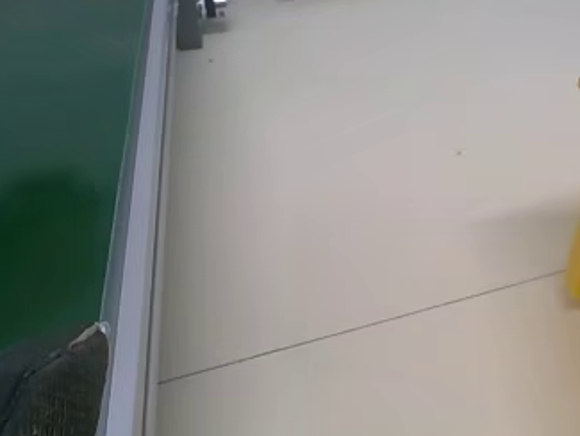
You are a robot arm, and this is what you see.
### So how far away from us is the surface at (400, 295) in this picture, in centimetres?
about 27.0 cm

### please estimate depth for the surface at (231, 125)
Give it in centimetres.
about 37.0 cm

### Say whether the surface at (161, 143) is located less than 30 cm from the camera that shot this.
yes

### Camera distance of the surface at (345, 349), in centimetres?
about 25.2 cm

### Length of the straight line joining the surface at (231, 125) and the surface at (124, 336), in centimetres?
about 21.7 cm

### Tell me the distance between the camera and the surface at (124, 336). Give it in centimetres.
about 16.7 cm

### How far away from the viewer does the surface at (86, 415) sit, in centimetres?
about 9.1 cm

